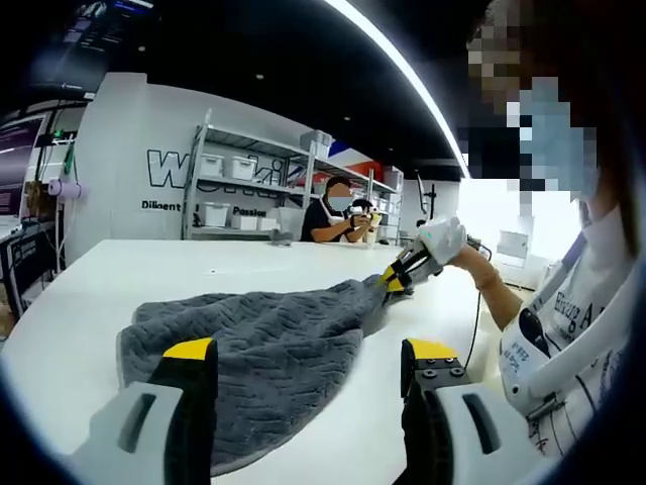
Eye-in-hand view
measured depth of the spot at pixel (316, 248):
130.5 centimetres.
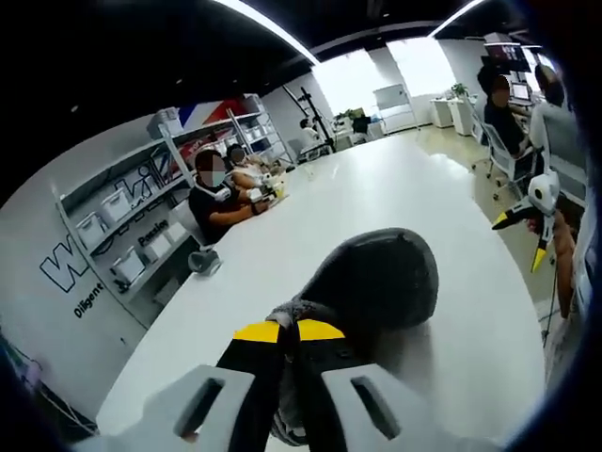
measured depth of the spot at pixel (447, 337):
23.2 centimetres.
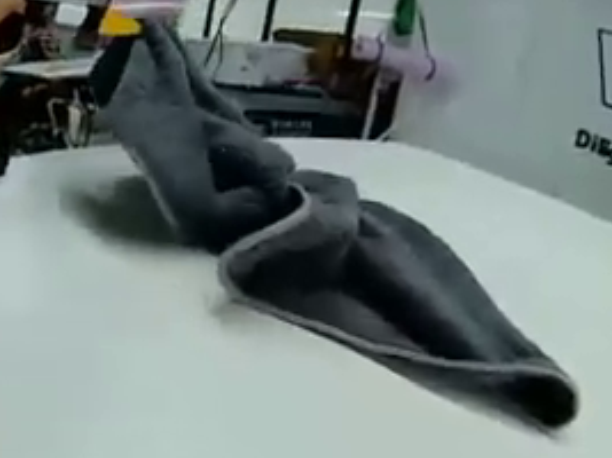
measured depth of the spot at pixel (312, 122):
263.2 centimetres.
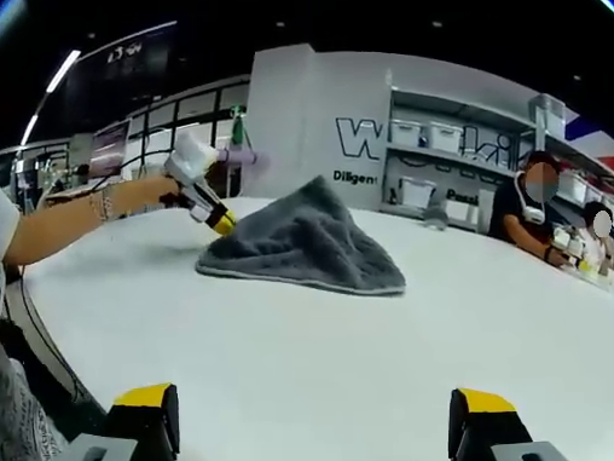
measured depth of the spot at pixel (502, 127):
197.3 centimetres.
